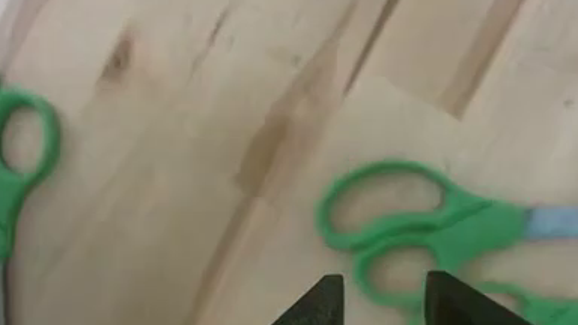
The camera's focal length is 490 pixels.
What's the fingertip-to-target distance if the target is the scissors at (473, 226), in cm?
approx. 9.1 centimetres
